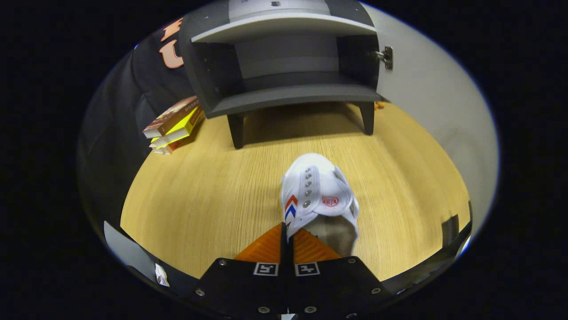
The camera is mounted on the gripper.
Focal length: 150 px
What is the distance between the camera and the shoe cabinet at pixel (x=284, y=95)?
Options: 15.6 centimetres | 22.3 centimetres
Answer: 22.3 centimetres
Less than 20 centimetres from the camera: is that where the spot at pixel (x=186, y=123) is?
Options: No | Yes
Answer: No
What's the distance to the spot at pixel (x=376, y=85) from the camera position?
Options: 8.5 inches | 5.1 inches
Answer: 8.5 inches
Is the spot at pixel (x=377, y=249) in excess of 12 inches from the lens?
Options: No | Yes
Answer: No
